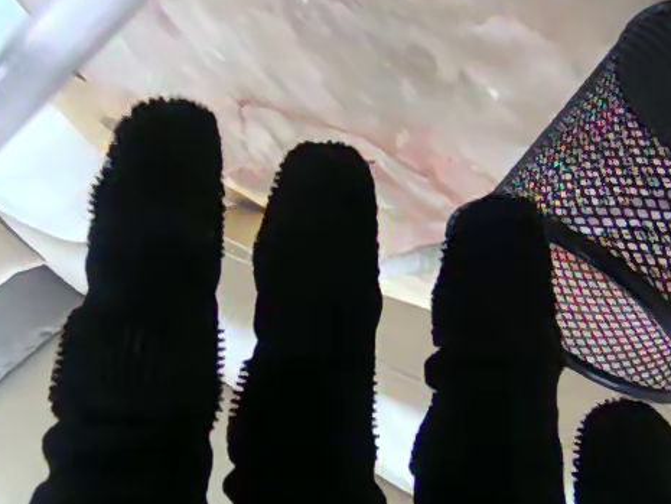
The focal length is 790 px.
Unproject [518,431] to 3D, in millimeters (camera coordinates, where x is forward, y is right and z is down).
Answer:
(125, 28, 28)

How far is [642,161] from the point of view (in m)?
0.253

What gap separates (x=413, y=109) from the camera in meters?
0.429

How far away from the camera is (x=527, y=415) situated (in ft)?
0.412

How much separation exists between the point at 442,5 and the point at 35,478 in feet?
1.737

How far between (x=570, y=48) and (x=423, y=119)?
0.404 feet

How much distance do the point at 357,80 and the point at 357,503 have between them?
357mm

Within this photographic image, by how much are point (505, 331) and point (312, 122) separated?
41.8cm

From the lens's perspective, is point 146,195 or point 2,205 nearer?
point 146,195

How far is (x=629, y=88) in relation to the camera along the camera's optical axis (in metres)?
0.272

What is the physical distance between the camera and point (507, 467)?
0.403 feet

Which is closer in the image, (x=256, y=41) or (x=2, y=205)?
(x=256, y=41)

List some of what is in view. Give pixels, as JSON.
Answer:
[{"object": "black mesh holder", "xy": [670, 185]}]

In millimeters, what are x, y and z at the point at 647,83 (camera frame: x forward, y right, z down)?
(272, 100, -54)

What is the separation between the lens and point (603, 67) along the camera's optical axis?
28.2 cm

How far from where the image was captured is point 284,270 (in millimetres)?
114

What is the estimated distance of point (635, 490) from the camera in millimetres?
134

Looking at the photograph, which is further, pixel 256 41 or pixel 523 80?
pixel 256 41
